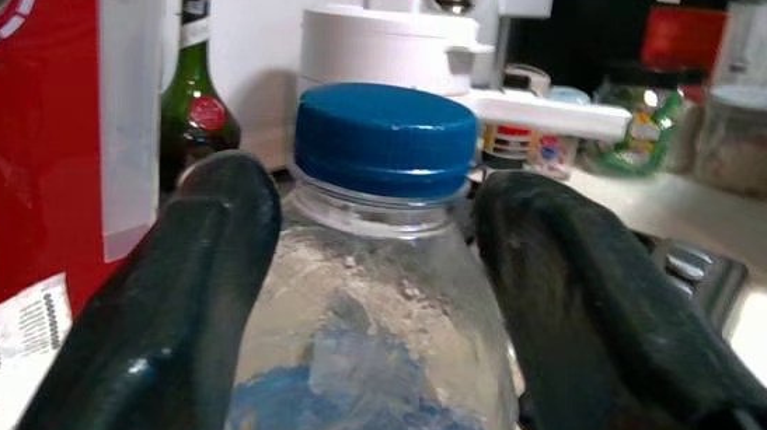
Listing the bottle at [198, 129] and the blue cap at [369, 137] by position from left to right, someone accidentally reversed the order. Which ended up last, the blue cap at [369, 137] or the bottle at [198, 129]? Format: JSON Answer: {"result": "the bottle"}
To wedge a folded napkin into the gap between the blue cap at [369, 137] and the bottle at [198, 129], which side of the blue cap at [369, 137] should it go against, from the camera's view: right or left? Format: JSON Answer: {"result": "left"}
